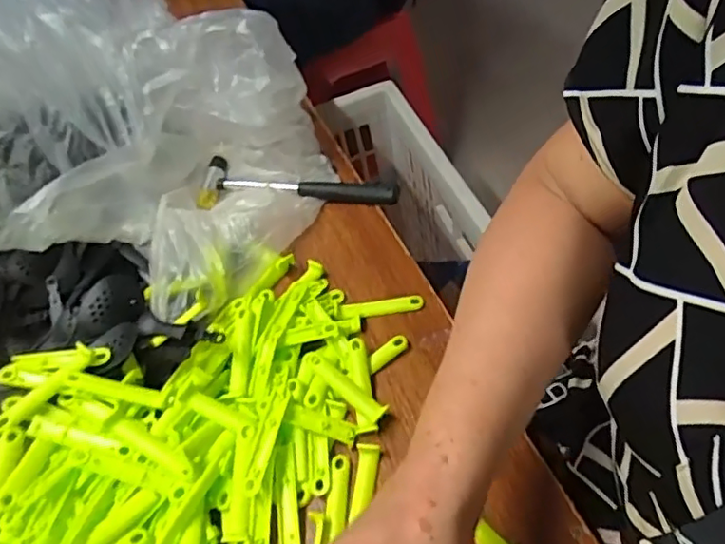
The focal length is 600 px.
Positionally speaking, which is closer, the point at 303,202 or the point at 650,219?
the point at 650,219

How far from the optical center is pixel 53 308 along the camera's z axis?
514mm

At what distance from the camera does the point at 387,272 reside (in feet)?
1.795

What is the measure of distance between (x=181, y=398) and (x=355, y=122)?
0.715 meters

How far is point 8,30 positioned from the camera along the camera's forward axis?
523mm

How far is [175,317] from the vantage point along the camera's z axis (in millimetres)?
500

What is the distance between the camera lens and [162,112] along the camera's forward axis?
59.0cm

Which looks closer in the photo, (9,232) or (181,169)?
(9,232)

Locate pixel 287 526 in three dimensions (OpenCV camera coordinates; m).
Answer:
(-0.050, 0.173, 0.415)

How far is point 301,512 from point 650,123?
1.094 feet

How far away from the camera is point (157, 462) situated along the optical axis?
0.425 meters

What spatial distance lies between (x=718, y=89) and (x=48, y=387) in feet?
1.509

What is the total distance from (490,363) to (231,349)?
0.241 metres

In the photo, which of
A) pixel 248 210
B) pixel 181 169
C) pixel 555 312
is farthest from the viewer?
pixel 181 169

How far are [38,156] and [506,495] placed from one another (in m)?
0.538

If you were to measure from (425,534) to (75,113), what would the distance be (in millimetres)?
501

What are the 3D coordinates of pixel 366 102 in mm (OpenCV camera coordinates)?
(7, -299, 1042)

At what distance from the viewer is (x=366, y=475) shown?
1.410ft

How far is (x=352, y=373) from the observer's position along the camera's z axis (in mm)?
470

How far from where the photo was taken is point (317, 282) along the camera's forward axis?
526 millimetres

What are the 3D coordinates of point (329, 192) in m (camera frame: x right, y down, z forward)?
(-0.033, -0.079, 0.596)

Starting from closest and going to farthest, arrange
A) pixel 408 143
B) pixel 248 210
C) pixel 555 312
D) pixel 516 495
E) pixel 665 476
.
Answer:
pixel 665 476
pixel 555 312
pixel 516 495
pixel 248 210
pixel 408 143

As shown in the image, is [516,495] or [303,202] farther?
[303,202]
